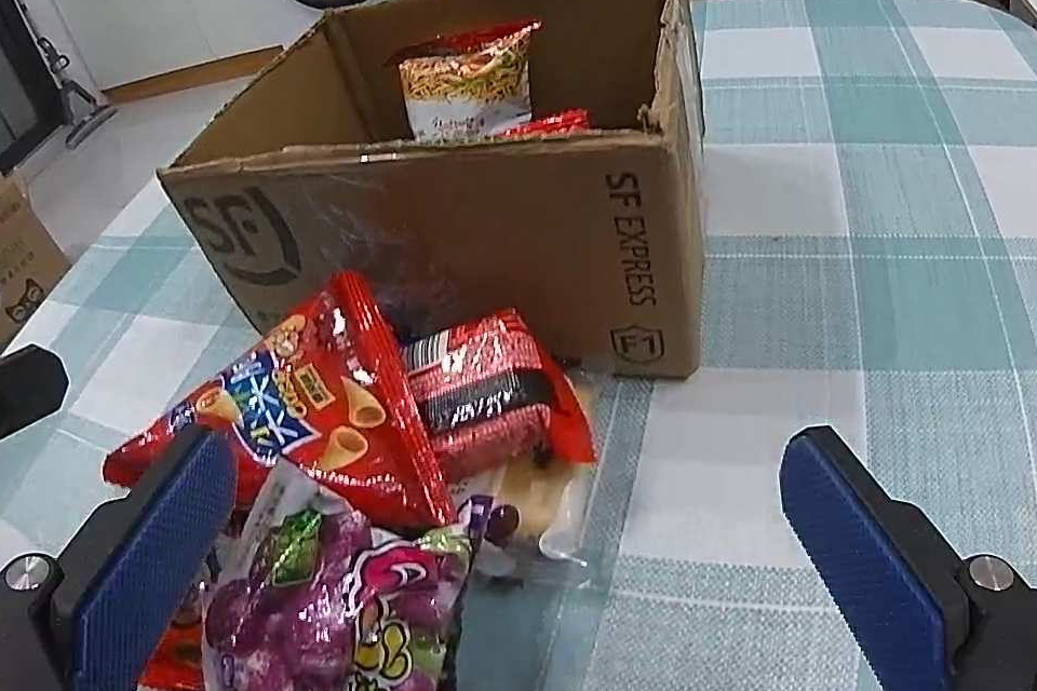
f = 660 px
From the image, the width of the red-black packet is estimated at 0.05 m.
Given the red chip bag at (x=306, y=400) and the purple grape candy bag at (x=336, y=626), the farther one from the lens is the red chip bag.
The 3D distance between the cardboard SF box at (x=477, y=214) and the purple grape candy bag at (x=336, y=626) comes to 0.13 m.
